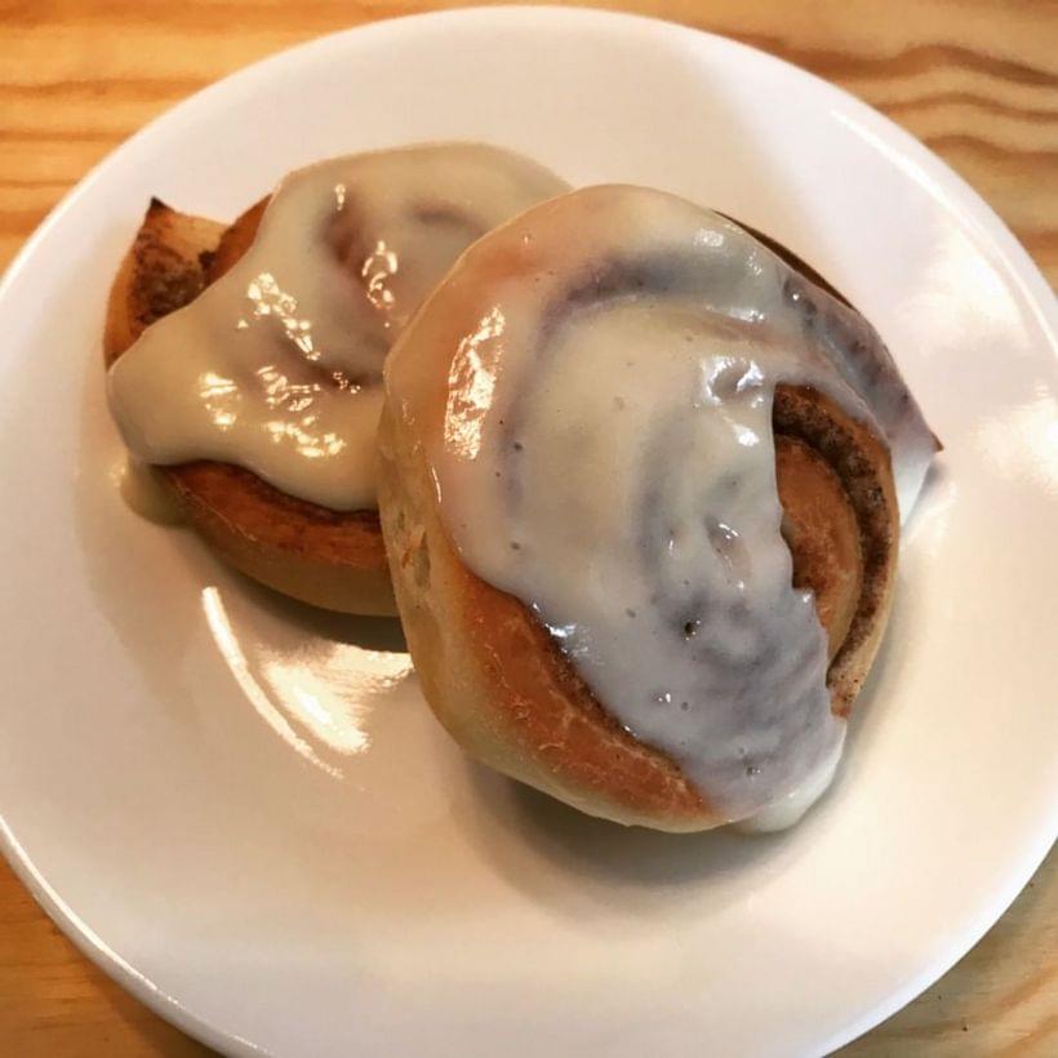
Between the cinnamon swirl located at (643,507) and the spot at (377,705), what's closest to the camera? Answer: the cinnamon swirl located at (643,507)
how far the spot at (119,598) from the cinnamon swirl located at (643,507) Answer: 101 mm
how far the spot at (429,125) from the spot at (718,676) Answer: 139 mm
Which is further into the scene, the spot at (718,676) or the spot at (429,125)? Answer: the spot at (429,125)
Guess how far the spot at (119,598) is from the lens. Answer: 318 mm
